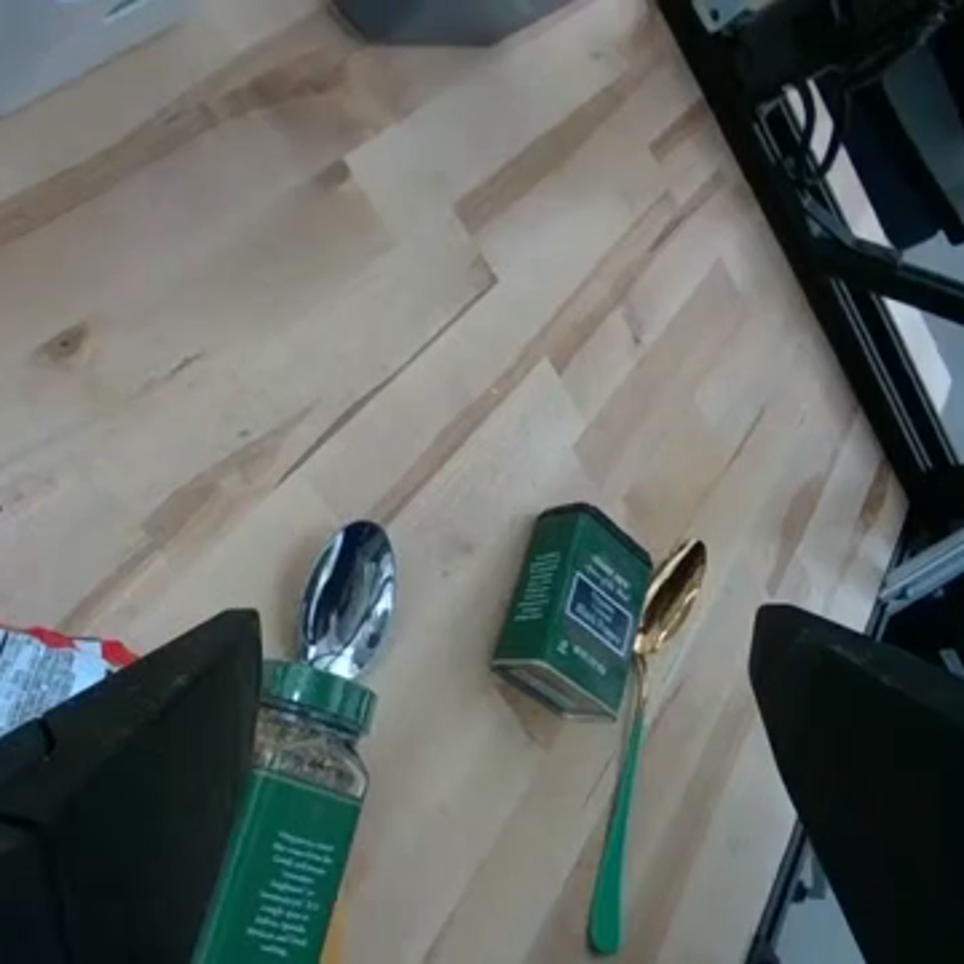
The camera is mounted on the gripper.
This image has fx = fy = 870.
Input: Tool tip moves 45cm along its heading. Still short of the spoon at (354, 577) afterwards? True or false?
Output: False.
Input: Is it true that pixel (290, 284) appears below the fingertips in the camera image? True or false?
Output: False.
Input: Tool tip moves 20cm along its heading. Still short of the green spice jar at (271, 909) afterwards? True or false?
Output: False.
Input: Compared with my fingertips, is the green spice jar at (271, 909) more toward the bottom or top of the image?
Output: The green spice jar at (271, 909) is closer to the bottom edge than the fingertips.
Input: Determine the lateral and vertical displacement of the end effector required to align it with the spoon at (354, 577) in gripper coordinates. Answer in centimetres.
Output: The in-plane displacement from the gripper axis to the spoon at (354, 577) amounts to 3.9cm to the left and 8.3cm down.
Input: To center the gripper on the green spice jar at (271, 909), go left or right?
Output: Left.
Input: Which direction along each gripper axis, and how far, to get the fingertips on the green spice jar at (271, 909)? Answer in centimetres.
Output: Shift 5.7cm to the left, 14.6cm down and 9.9cm forward.
